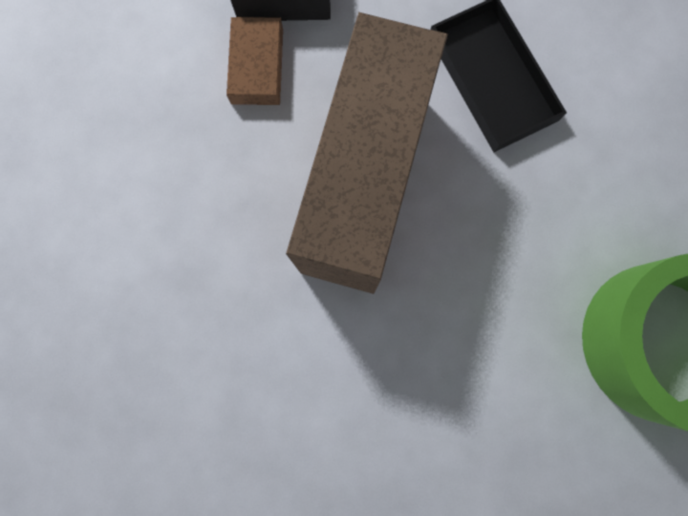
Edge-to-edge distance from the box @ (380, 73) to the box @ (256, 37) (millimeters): 47 millimeters
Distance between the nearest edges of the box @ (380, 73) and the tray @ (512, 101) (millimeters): 24 millimeters
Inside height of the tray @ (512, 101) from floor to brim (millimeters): 11 millimeters
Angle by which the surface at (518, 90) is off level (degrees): 0 deg
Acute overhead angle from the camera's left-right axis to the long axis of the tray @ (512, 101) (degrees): 64 deg
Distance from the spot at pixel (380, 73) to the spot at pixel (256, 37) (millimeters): 121 millimeters
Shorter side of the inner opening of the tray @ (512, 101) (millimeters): 47 millimeters
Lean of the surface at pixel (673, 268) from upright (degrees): 90 deg
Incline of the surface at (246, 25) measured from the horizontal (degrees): 0 deg
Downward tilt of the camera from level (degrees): 81 deg
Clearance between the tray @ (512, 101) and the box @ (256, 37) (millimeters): 102 millimeters
